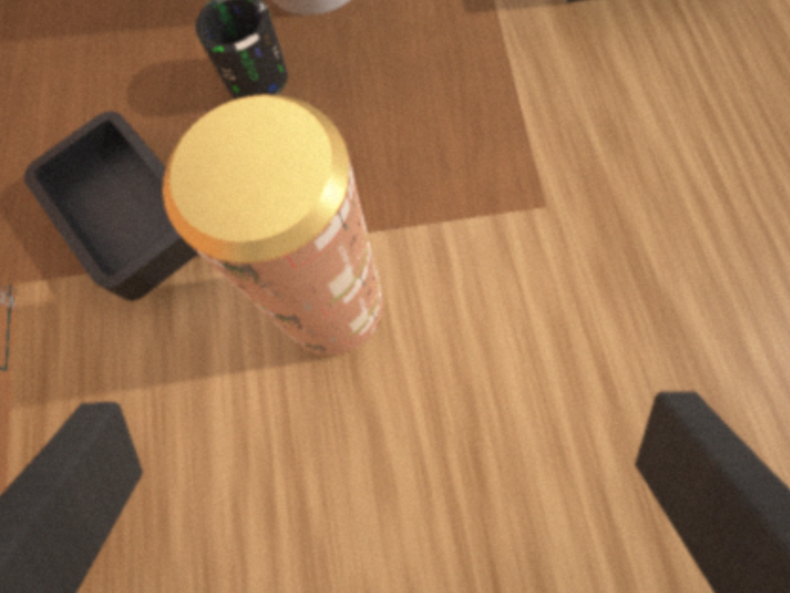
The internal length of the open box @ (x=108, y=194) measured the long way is 8.7 cm.
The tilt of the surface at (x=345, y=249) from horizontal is 90 deg.
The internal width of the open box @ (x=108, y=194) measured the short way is 5.3 cm.
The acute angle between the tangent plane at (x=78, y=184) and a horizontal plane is 0 deg.
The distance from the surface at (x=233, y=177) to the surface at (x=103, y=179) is 20.5 cm.
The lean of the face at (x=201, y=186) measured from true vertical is 90 deg.
